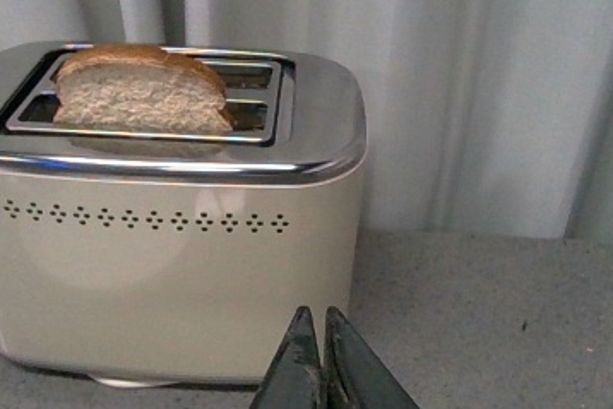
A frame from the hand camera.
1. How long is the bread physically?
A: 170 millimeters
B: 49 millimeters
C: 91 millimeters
C
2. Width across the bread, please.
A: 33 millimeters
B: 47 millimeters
B
